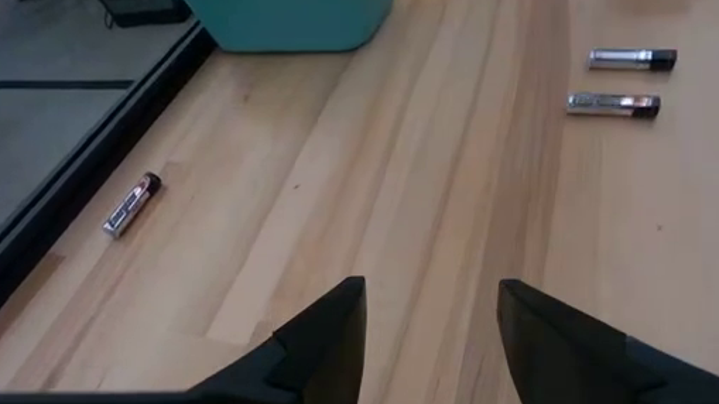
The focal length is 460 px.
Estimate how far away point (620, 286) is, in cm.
17.9
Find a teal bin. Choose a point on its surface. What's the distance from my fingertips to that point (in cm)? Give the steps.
Where the fingertips would meet: at (431, 298), depth ~ 11.0 cm
Teal bin: at (270, 3), depth ~ 30.5 cm
Forward = object depth - fingertip depth = 30.5 - 11.0 = 19.5 cm
Right of the fingertips ~ -8.9 cm
Down from the fingertips ~ -16.3 cm
Total distance = sqrt(forward**2 + right**2 + down**2) = sqrt(19.5**2 + (-8.9)**2 + (-16.3)**2) = 26.9 cm
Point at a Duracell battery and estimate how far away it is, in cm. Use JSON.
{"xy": [654, 60], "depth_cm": 24.7}
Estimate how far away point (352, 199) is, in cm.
23.9
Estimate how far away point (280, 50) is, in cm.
34.3
